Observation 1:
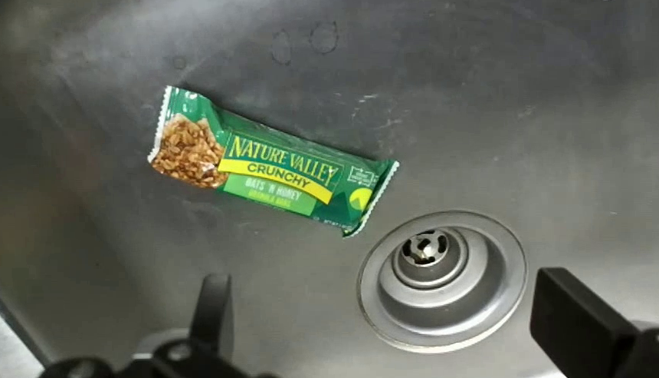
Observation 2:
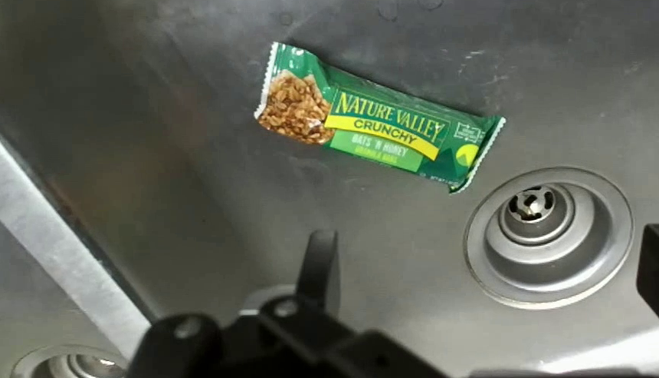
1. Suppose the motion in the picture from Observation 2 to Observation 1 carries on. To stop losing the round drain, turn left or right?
left
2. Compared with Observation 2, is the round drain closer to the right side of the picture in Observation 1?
no
